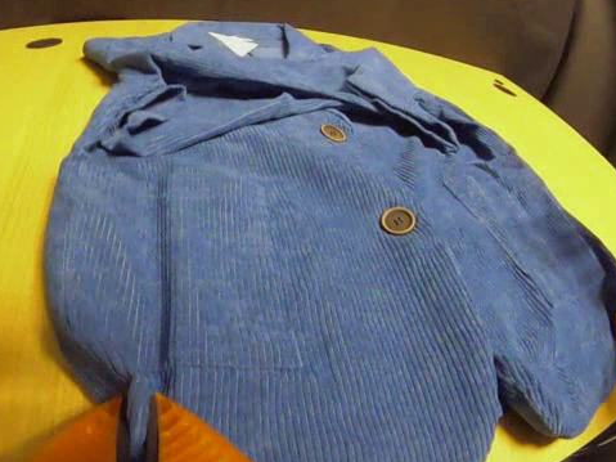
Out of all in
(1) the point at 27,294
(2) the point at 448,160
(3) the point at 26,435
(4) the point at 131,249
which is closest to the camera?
(3) the point at 26,435

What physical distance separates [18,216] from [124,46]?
0.813 feet

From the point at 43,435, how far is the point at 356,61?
523mm

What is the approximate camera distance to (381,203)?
28.1cm

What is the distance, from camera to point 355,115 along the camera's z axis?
0.376m

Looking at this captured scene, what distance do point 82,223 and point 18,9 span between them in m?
0.608

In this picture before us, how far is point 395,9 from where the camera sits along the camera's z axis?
2.336 ft

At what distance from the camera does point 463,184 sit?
0.342 metres

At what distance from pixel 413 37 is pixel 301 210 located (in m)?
0.731

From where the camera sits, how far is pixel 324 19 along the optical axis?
70.6cm

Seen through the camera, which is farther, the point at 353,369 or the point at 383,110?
the point at 383,110

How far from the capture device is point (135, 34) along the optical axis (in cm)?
52.1

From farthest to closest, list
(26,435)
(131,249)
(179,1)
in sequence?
(179,1) > (131,249) > (26,435)

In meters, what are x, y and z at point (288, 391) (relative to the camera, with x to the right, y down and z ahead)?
(-0.004, 0.079, 0.170)

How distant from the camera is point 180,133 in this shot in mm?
283

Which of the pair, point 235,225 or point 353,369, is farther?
point 235,225

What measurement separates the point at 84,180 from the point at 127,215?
4.5 centimetres

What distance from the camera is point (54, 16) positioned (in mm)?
521

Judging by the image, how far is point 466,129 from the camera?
1.354 ft

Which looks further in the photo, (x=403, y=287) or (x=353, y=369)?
(x=403, y=287)

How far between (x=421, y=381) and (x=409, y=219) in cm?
12.3

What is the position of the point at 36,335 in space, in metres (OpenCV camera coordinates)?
(-0.123, 0.056, 0.155)

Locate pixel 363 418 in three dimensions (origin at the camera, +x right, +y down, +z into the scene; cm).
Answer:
(3.2, 9.1, 16.8)
